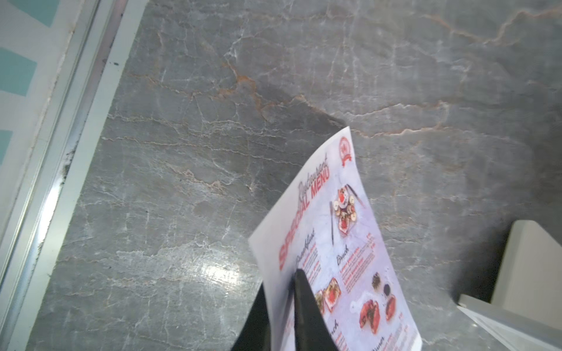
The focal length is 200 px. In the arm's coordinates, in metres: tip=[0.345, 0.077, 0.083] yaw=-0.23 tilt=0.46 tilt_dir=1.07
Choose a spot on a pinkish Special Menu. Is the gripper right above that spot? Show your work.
Pinkish Special Menu: pixel (317, 233)
Spot straight below the gripper: (283, 281)
Gap right in the picture ≈ 0.027 m
Gap up in the picture ≈ 0.011 m
Picture right, in the arm's axes = (cos(yaw), sin(yaw)) = (cos(-0.23), sin(-0.23)) = (0.974, -0.228)
Picture up, in the arm's axes = (-sin(yaw), cos(yaw)) = (0.228, 0.974)
Move = gap right × picture right + gap up × picture up = 0.027 × (0.974, -0.228) + 0.011 × (0.228, 0.974) = (0.029, 0.005) m
Goal = tip + move = (0.345, 0.077) + (0.029, 0.005) = (0.374, 0.082) m
Length of the move = √(0.029² + 0.005²) = 0.029 m
Lined up (within 0.02 m)? 0.029 ≥ 0.02, so no
